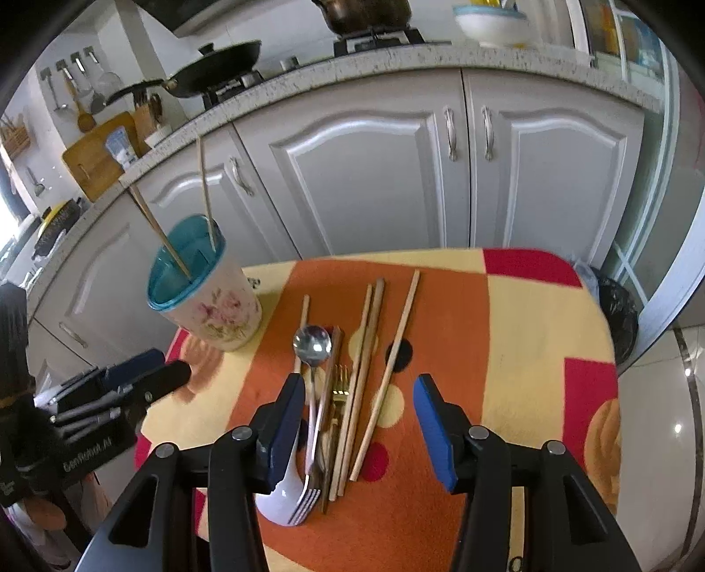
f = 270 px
closest between the fork @ (x=337, y=396) and point (x=207, y=122): The fork @ (x=337, y=396)
camera-to-table @ (x=520, y=317) distance: 25 centimeters
depth of the metal spoon @ (x=312, y=346): 28 centimeters
depth at point (x=262, y=110): 39 centimeters
camera range to point (x=382, y=455): 21 centimeters
distance camera to point (x=365, y=467): 21 centimeters
